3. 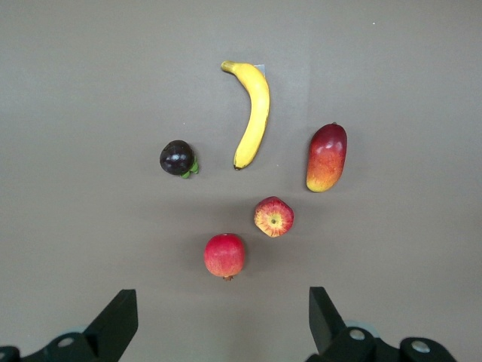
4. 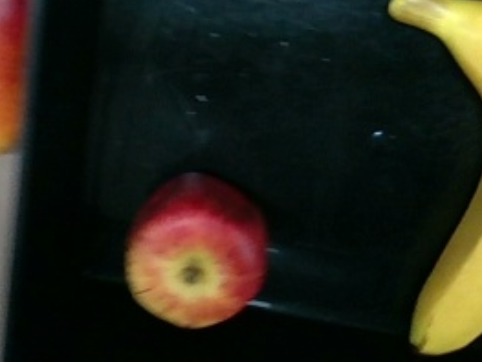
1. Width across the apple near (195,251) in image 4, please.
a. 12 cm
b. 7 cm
b.
